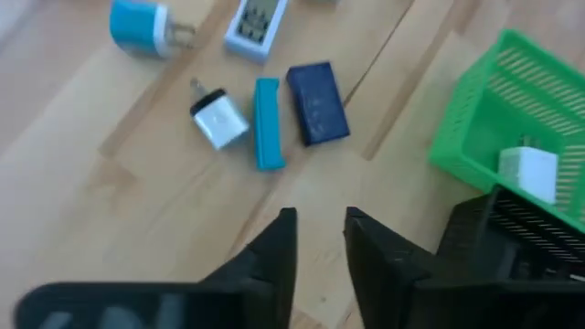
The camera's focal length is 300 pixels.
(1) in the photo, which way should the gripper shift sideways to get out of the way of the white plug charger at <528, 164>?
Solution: left
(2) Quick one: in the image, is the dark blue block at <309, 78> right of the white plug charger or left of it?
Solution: left
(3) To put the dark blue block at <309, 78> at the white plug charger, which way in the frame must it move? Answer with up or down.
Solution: down
